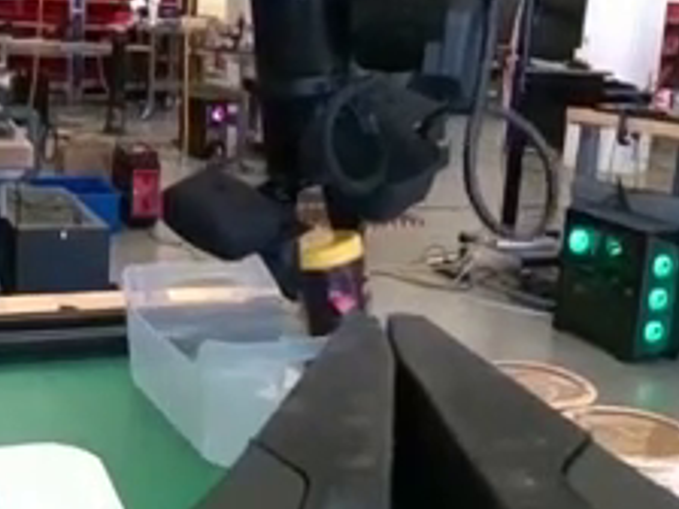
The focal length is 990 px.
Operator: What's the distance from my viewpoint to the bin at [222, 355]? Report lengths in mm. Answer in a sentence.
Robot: The bin at [222, 355] sits 577 millimeters from the camera.
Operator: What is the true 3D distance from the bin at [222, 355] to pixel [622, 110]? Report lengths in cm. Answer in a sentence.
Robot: A straight line from the bin at [222, 355] to pixel [622, 110] would be 337.0 centimeters long.
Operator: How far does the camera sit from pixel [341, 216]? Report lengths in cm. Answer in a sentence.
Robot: Measured from the camera, pixel [341, 216] is 58.6 centimeters away.
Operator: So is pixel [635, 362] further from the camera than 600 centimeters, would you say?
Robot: no
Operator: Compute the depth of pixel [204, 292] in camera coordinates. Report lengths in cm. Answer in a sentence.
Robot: Pixel [204, 292] lies at roughly 76.8 centimeters from the camera.
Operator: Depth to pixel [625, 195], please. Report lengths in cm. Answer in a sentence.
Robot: In this image, the depth of pixel [625, 195] is roughly 378.9 centimeters.
